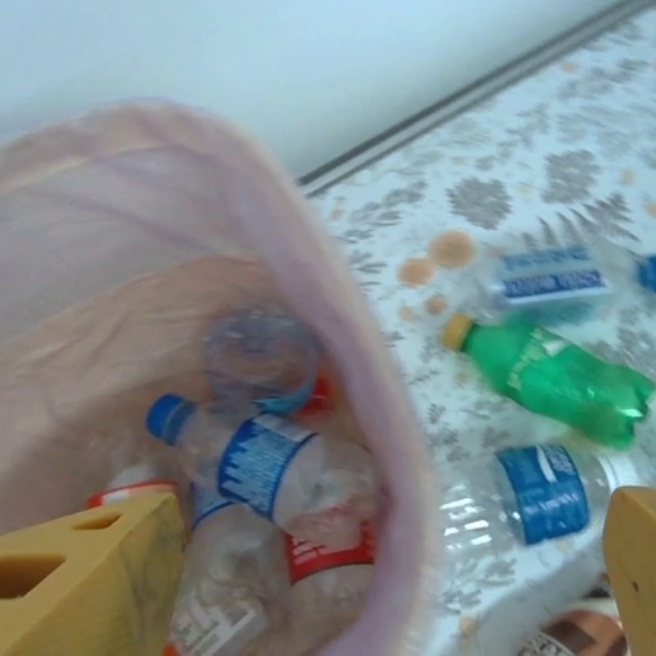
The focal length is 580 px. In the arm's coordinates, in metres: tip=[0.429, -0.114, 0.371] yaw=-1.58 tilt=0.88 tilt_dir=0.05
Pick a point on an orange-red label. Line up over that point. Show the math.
Orange-red label: at (309, 560)
Going straight down, the gripper lands at: (415, 541)
Error right in the picture ≈ -0.075 m
Error up in the picture ≈ 0.000 m
Picture right, in the arm's axes = (cos(yaw), sin(yaw)) = (cos(-1.58), sin(-1.58)) = (-0.009, -1.000)
Picture up, in the arm's axes = (-sin(yaw), cos(yaw)) = (1.000, -0.009)
Move = error right · picture right + error up · picture up = -0.075 · (-0.009, -1.000) + 0.000 · (1.000, -0.009) = (0.001, 0.075) m
New position = tip + move = (0.429, -0.114) + (0.001, 0.075) = (0.430, -0.039) m
Distance to move = √(0.001² + 0.075²) = 0.075 m
Lined up before the move (within 0.02 m)? 0.075 ≥ 0.02, so no
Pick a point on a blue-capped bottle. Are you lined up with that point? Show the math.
Blue-capped bottle: at (523, 496)
Going straight down, the gripper lands at: (415, 541)
Error right in the picture ≈ 0.061 m
Error up in the picture ≈ 0.039 m
Picture right, in the arm's axes = (cos(yaw), sin(yaw)) = (cos(-1.58), sin(-1.58)) = (-0.009, -1.000)
Picture up, in the arm's axes = (-sin(yaw), cos(yaw)) = (1.000, -0.009)
Move = error right · picture right + error up · picture up = 0.061 · (-0.009, -1.000) + 0.039 · (1.000, -0.009) = (0.038, -0.061) m
New position = tip + move = (0.429, -0.114) + (0.038, -0.061) = (0.467, -0.175) m
Distance to move = √(0.038² + (-0.061)²) = 0.072 m
Lined up (within 0.02 m)? 0.072 ≥ 0.02, so no
